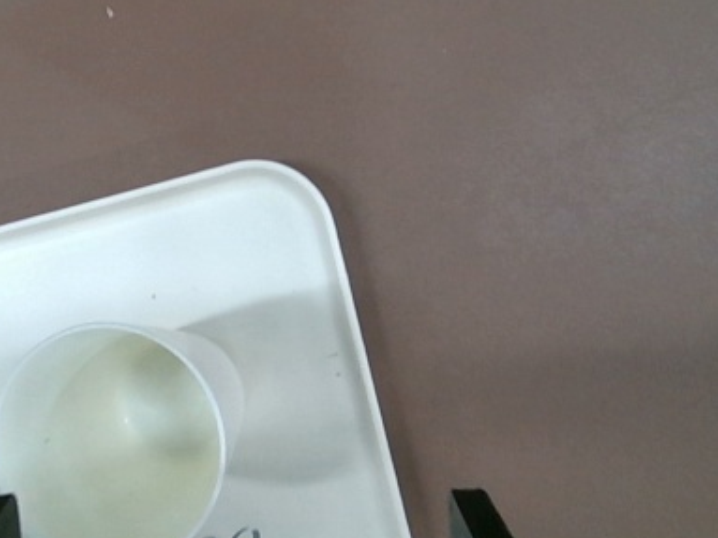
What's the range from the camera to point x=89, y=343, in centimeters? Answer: 26.7 centimeters
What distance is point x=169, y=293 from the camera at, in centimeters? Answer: 30.3 centimeters
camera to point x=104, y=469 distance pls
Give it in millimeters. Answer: 284 millimeters
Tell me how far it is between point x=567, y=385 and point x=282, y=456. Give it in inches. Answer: 4.6 inches
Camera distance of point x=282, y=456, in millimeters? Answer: 301 millimeters
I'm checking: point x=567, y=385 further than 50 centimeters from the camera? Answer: No
